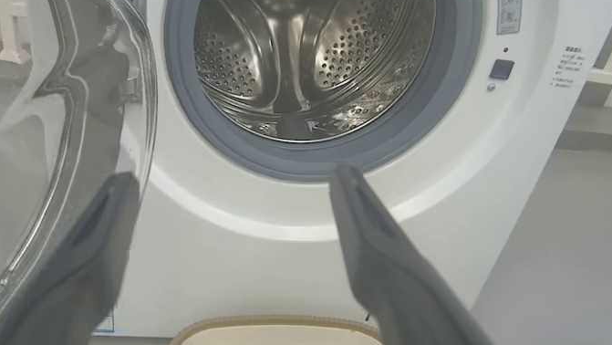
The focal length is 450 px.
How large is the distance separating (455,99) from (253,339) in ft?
1.152

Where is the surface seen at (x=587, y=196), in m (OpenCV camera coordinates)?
(0.682, 0.053, 1.201)

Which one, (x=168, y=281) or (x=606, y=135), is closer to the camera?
(x=168, y=281)

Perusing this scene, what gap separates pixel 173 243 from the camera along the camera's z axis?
1.684ft

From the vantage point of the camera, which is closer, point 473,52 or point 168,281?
point 473,52

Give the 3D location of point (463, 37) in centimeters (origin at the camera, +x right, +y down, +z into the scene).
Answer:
(15.5, -13.2, 45.0)

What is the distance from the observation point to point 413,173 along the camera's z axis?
54.4cm

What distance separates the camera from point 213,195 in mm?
504

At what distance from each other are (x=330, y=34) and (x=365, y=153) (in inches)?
5.66

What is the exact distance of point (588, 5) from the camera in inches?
17.34

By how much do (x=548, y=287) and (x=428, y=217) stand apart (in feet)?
1.535

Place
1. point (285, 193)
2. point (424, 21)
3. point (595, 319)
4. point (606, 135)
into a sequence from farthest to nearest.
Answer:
point (606, 135) → point (595, 319) → point (285, 193) → point (424, 21)

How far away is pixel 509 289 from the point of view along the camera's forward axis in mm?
869

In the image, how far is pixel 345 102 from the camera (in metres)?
0.498

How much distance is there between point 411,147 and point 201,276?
11.32 inches

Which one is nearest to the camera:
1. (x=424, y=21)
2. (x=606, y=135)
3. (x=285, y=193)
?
(x=424, y=21)

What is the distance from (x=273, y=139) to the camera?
49.3cm

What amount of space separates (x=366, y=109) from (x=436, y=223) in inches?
6.51

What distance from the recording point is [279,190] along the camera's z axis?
1.718 feet

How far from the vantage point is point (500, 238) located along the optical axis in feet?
1.974

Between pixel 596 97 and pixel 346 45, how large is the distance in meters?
1.286

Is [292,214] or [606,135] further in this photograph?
[606,135]

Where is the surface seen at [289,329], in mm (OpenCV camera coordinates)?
(-20, 180, 559)
